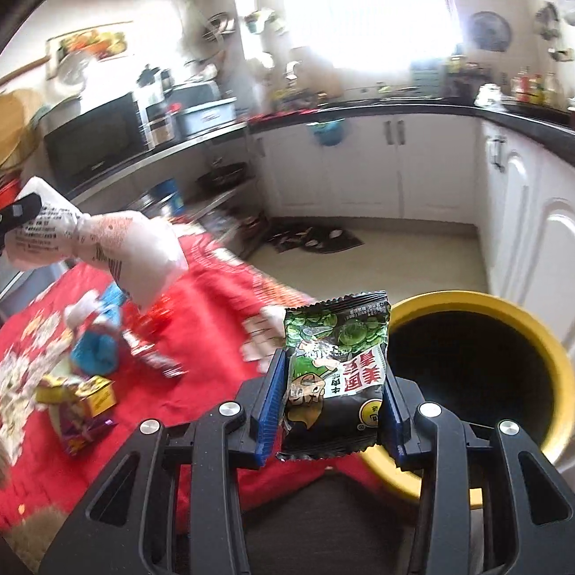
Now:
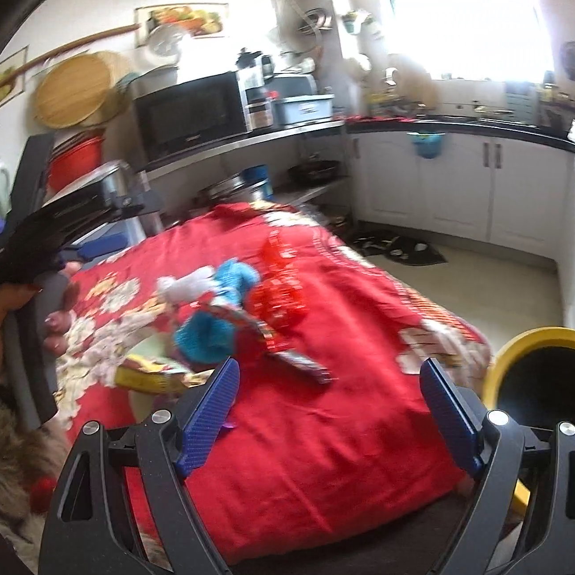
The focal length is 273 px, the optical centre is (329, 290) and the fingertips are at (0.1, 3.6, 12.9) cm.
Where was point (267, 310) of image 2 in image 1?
[136, 320]
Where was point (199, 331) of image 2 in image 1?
[91, 348]
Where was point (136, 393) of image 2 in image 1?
[51, 407]
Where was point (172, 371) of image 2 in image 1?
[68, 383]
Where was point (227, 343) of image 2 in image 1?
[111, 354]
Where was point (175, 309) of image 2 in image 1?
[74, 332]
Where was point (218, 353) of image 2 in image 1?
[106, 364]
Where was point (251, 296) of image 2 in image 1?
[124, 310]
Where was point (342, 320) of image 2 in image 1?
[200, 319]
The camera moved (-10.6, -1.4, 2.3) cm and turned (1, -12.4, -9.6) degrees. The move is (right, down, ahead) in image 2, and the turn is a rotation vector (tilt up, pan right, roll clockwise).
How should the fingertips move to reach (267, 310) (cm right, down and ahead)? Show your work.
Same point in image 1: (136, 320)
Lens distortion: too large to triangulate
Estimated depth ≈ 28.3 cm
Right of the camera ≈ -6.6 cm
Down from the camera ≈ 2.1 cm
Offset = (right, down, depth) - fingertips = (-6.6, 2.1, 28.3) - (0.1, 3.6, 12.9) = (-6.7, -1.5, 15.4) cm
Between the fingers? no
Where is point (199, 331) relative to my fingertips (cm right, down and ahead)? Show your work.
Same point in image 1: (91, 348)
Lens distortion: too large to triangulate
Estimated depth ≈ 26.7 cm
Right of the camera ≈ -14.0 cm
Down from the camera ≈ 4.4 cm
Offset = (right, down, depth) - fingertips = (-14.0, 4.4, 26.7) - (0.1, 3.6, 12.9) = (-14.1, 0.8, 13.8) cm
Between the fingers? no
